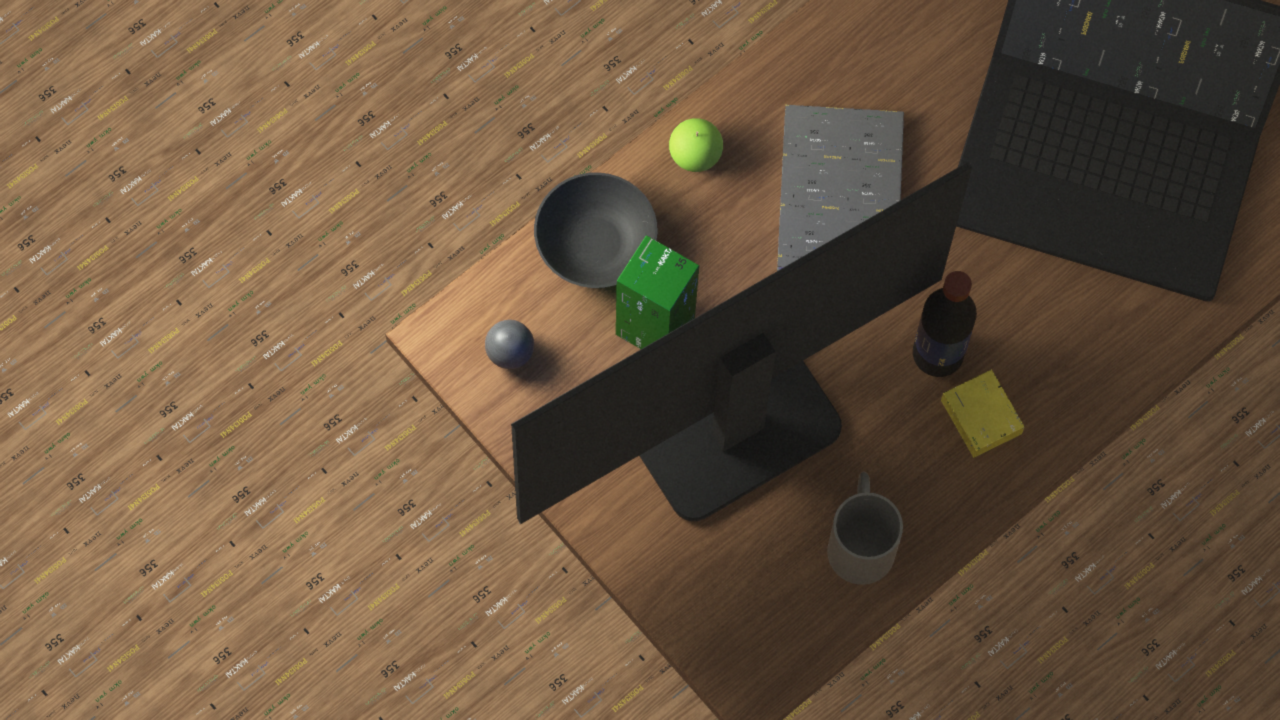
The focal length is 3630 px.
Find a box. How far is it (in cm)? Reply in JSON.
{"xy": [982, 413], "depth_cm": 412.4}
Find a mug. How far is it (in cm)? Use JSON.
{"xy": [864, 536], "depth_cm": 410.0}
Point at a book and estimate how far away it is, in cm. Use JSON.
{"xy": [835, 173], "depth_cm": 423.1}
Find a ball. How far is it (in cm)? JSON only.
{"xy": [509, 344], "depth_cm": 411.4}
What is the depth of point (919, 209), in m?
3.816
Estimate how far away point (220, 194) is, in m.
5.107
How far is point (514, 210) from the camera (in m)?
5.106
